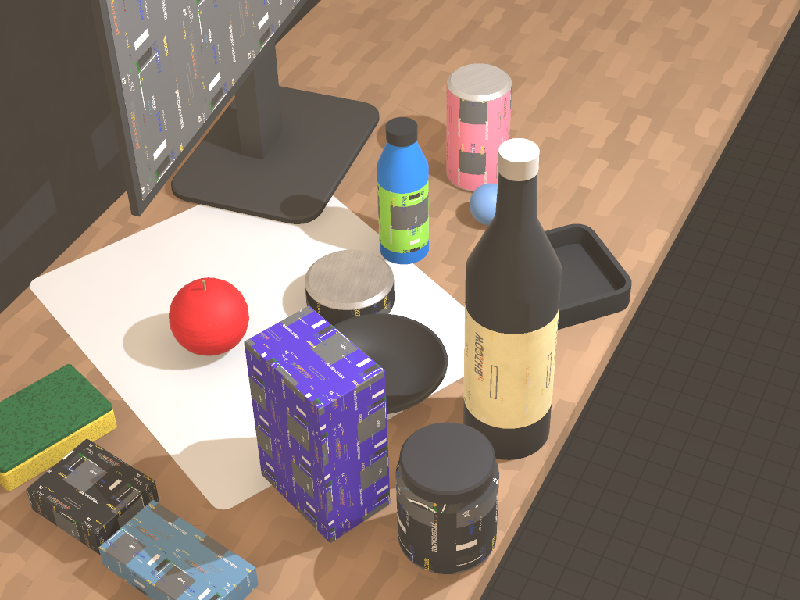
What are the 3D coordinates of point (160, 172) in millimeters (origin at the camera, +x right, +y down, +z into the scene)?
(-215, -115, 1263)

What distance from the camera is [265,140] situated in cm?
150.9

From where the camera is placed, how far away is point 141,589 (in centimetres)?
110.8

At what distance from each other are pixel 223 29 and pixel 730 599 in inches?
51.55

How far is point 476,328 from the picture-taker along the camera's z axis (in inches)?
44.15

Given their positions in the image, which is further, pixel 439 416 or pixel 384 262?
pixel 384 262

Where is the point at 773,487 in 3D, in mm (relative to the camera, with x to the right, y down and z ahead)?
(623, 312, 2343)

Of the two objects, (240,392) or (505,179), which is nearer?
(505,179)

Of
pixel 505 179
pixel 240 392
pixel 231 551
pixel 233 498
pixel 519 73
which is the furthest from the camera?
pixel 519 73

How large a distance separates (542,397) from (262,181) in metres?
0.461

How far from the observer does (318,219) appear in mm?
1453

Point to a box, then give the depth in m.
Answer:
(91, 494), 1.152 m

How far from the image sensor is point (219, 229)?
1.445m

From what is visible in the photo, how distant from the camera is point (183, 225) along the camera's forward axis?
4.759 ft

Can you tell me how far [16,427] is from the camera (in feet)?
3.955

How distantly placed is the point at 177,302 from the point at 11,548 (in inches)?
10.43

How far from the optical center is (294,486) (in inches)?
45.26

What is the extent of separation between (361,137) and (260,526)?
533 mm
